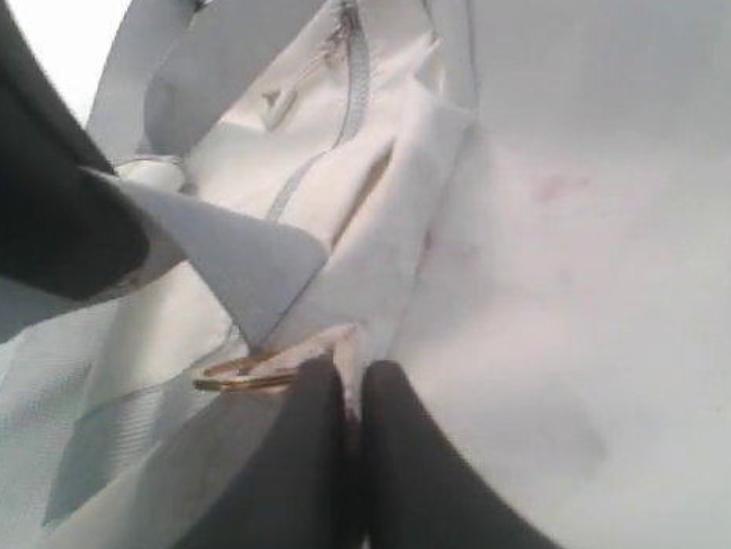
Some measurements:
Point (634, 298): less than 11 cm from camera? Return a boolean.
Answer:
false
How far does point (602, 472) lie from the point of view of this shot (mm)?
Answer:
207 mm
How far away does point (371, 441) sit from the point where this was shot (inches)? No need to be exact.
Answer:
4 in
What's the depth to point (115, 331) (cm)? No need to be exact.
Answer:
32 cm
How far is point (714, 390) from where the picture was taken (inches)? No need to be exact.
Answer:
8 in
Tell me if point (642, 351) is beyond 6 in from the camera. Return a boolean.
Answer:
true
